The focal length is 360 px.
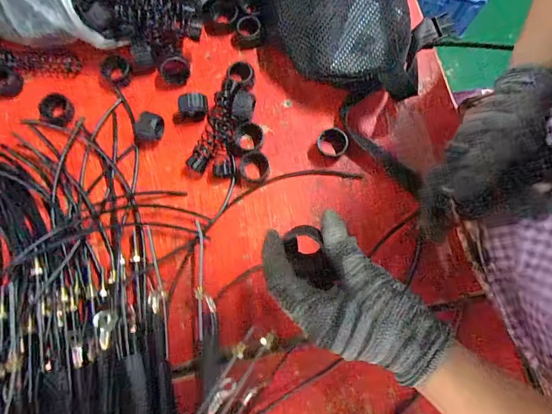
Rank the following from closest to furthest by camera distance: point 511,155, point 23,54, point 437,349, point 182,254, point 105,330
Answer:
point 437,349, point 511,155, point 105,330, point 182,254, point 23,54

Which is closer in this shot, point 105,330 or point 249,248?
point 105,330

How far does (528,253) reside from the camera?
271mm

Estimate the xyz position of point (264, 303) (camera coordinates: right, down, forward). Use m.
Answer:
(-0.011, 0.096, 0.360)

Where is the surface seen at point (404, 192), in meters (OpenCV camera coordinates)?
(0.134, -0.015, 0.376)

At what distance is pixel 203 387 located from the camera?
33.8 cm

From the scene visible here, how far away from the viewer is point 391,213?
37.3 cm

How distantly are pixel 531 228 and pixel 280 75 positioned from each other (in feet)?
0.94

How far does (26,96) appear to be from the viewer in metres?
0.41

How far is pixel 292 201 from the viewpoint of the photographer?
386mm

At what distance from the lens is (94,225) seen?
0.36m

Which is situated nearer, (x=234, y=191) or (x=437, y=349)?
(x=437, y=349)

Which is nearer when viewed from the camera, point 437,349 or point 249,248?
point 437,349

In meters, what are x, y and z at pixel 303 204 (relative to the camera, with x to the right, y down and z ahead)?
(0.030, -0.003, 0.385)

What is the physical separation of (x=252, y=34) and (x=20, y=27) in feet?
0.81

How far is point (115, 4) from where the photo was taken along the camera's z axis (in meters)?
0.37

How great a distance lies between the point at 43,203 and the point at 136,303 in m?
0.15

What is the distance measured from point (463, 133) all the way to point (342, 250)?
12.9 cm

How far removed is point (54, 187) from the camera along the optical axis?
1.267 feet

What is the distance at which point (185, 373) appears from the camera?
13.46 inches

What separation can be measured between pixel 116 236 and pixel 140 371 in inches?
5.14

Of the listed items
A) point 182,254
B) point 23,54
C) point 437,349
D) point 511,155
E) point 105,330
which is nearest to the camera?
point 437,349

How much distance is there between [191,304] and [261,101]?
232mm
